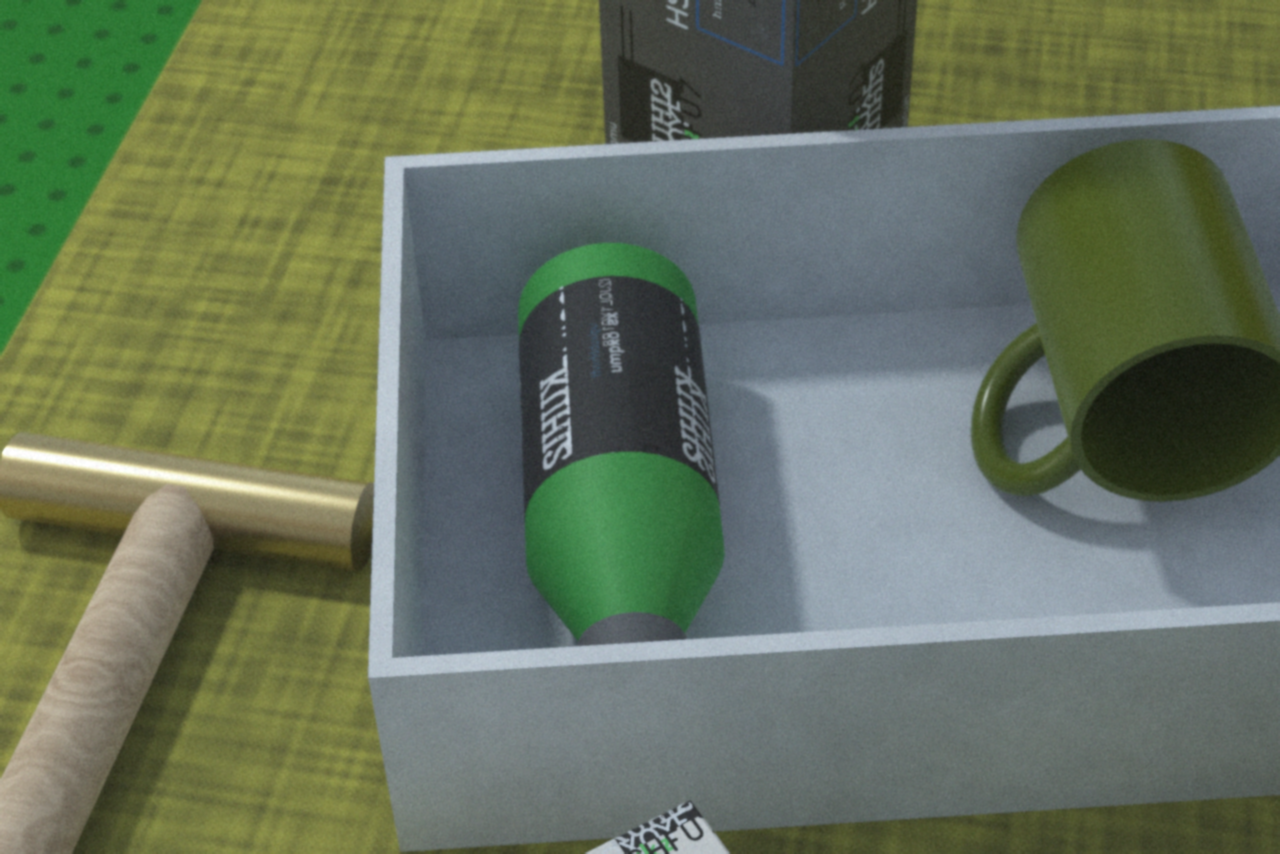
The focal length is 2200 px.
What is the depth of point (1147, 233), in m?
0.621
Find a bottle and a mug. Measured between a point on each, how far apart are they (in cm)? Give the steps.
Bottle: pixel (617, 445), depth ~ 60.7 cm
Mug: pixel (1124, 299), depth ~ 60.8 cm
Offset in the image plane ~ 14.6 cm
Depth offset = 60.8 - 60.7 = 0.1 cm
Distance = sqrt(offset in the image plane**2 + depth offset**2) = sqrt(14.6**2 + 0.1**2) = 14.6 cm
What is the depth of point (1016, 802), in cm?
58.6
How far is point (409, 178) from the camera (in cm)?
67.1
